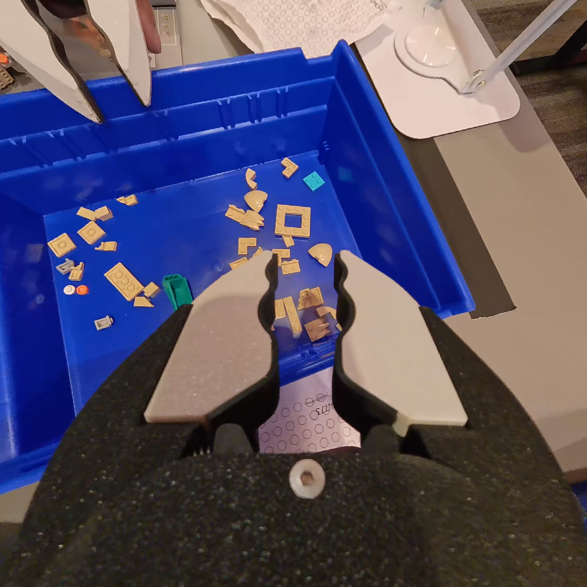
real distance pixel (26, 14) to pixel (168, 453) - 223 millimeters.
pixel (503, 129) depth from viewpoint - 320 millimeters.
pixel (268, 207) observed depth - 281 millimeters.
distance from pixel (237, 242) to pixel (515, 147) - 332 millimeters.
